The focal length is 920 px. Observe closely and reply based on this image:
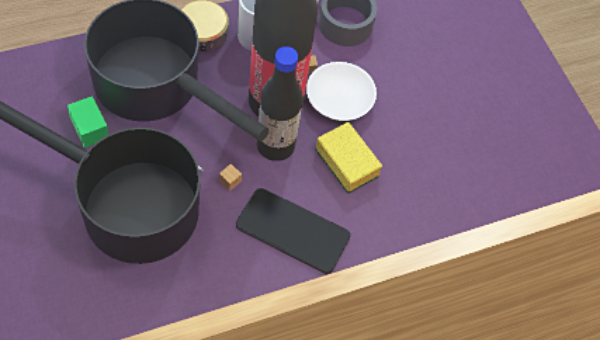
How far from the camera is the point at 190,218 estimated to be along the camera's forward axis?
1278 mm

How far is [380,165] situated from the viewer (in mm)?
1378

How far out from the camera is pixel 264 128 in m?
1.288

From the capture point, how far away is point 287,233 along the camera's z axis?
1341 millimetres

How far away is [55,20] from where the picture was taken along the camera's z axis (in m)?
2.246

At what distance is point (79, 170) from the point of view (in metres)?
1.268

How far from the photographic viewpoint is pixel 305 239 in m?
1.339

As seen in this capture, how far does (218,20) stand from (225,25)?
0.051 ft

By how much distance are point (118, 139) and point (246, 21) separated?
0.955 ft

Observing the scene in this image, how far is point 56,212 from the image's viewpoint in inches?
52.59

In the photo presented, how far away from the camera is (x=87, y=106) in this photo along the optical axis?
138.4cm

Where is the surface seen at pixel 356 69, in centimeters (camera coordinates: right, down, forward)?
(9.0, -16.2, 147.7)

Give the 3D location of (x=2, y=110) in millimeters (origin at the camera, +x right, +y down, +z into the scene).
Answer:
(-412, -83, 1275)

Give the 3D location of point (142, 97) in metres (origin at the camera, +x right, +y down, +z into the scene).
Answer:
(-0.233, -0.107, 1.362)
